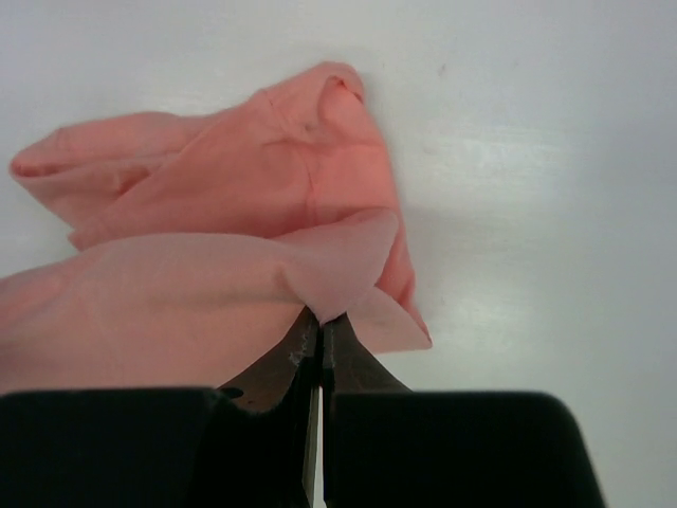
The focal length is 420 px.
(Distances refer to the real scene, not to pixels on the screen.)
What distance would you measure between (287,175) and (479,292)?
0.159 meters

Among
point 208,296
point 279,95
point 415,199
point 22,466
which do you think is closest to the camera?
point 22,466

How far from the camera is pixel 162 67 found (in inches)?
11.00

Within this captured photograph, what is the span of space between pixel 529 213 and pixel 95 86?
0.311 metres

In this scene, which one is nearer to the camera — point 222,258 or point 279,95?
point 222,258

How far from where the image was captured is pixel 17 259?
32.1cm

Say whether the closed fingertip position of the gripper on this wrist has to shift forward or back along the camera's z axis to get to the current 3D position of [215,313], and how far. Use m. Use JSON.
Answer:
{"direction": "forward", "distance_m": 0.023}

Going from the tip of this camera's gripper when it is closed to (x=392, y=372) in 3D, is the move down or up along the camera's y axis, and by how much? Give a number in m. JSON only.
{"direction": "down", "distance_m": 0.069}

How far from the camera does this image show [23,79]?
0.943ft

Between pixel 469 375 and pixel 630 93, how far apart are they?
0.220 metres

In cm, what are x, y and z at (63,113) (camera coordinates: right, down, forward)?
(-19.5, -10.1, 29.1)

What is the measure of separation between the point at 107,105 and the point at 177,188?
0.085 m

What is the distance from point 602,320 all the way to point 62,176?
38.4 cm

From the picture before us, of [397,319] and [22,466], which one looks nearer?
[22,466]

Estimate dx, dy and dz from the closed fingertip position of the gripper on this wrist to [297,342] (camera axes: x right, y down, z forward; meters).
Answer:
(-0.005, 0.002, -0.045)

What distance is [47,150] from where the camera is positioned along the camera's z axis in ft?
0.905

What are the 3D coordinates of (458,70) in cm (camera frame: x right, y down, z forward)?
(7.6, -12.0, 26.8)

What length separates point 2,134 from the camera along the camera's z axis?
11.73 inches

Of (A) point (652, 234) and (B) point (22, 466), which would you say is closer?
(B) point (22, 466)

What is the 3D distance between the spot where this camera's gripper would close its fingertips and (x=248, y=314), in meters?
0.036

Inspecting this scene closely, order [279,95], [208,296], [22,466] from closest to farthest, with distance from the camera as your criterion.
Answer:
[22,466]
[208,296]
[279,95]

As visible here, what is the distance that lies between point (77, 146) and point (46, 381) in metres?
0.167

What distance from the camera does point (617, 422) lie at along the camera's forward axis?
31.7 centimetres

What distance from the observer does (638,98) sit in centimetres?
26.6

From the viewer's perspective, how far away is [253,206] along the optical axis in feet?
0.885

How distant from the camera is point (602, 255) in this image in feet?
0.947

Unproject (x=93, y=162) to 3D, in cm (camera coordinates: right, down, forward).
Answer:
(-16.5, -6.3, 27.7)
